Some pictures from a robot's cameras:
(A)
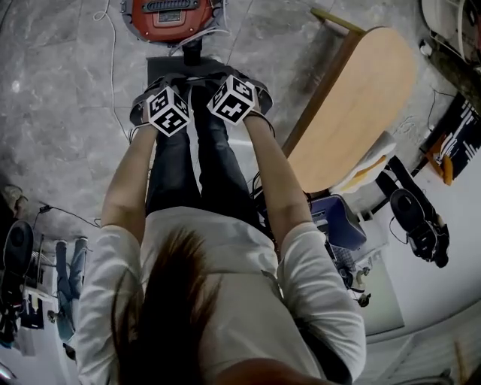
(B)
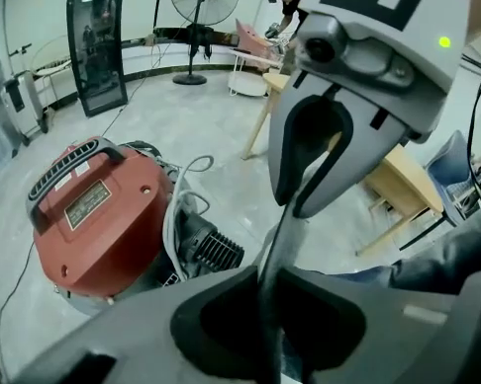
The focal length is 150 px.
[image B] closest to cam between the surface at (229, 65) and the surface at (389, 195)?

Should be the surface at (389, 195).

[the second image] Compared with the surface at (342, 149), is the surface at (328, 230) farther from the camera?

yes

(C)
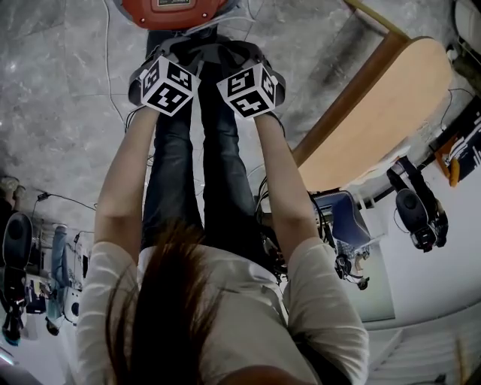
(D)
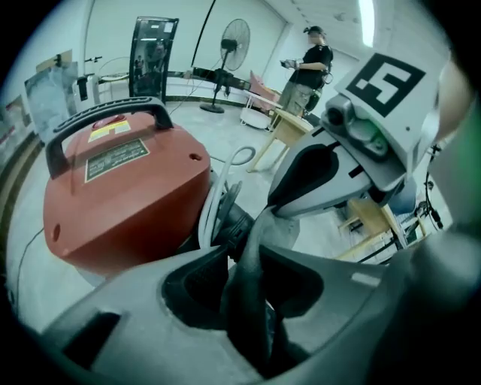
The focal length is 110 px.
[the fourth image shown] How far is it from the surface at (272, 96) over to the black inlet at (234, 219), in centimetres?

About 268.6 centimetres apart.

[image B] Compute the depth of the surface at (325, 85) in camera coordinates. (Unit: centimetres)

Looks like 8.1 centimetres.

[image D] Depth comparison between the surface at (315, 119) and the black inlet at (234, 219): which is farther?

I think the surface at (315, 119).

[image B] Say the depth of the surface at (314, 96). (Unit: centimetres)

Roughly 8.9 centimetres from the viewpoint.

